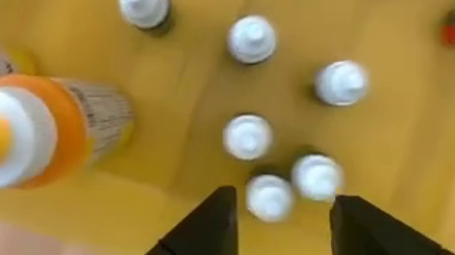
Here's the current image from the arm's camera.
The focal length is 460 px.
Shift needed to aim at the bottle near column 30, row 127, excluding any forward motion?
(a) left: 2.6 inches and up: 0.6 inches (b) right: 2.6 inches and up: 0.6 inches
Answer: (a)
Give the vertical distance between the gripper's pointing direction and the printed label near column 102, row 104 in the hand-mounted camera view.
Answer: Up: 0.3 inches
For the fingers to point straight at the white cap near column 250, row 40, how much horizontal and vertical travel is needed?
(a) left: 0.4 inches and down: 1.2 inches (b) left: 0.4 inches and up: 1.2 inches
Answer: (b)
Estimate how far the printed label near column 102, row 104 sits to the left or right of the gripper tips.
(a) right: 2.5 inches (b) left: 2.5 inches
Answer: (b)
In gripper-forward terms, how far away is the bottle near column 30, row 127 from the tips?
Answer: 0.5 inches
